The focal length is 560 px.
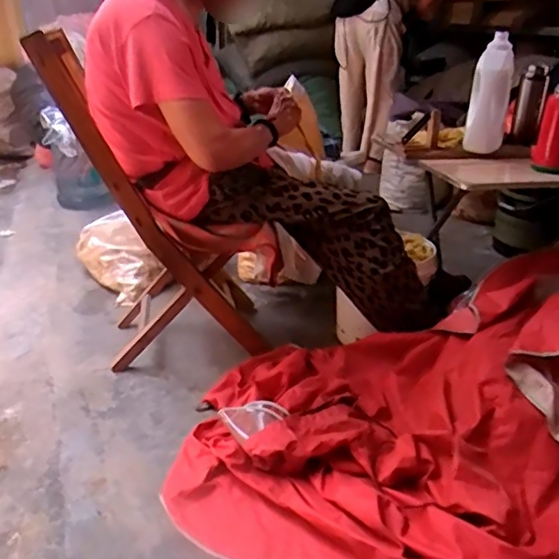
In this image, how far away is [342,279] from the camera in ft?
4.122

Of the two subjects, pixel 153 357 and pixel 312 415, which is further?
pixel 153 357

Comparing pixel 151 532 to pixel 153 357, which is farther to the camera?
pixel 153 357

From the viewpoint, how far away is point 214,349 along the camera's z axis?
138.5 cm

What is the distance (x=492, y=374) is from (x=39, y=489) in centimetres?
87.4

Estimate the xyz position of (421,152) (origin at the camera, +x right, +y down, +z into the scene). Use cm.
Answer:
(32.9, -29.5, 129.0)

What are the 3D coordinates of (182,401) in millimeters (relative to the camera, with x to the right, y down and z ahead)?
(-211, 267, 1210)

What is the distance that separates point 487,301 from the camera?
1165 mm

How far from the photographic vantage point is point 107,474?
1008 millimetres

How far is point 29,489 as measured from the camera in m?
1.018

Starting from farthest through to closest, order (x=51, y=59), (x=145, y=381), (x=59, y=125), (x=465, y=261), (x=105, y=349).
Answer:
(x=59, y=125) > (x=465, y=261) > (x=105, y=349) > (x=145, y=381) > (x=51, y=59)

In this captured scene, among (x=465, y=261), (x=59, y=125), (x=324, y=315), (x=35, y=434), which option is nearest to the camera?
(x=35, y=434)

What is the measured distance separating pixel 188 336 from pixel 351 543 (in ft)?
2.267

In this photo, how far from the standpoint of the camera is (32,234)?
220.3 cm

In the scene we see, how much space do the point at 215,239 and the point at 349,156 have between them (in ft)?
3.345

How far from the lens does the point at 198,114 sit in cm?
104.9

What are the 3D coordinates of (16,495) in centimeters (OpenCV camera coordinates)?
(-48.6, 39.9, 102.0)

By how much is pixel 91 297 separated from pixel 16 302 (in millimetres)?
243

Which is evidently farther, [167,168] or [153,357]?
[153,357]

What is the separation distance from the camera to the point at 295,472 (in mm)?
999

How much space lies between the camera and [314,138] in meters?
1.595

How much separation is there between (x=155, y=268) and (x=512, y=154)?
100.8 centimetres

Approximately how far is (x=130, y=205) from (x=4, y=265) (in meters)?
0.993
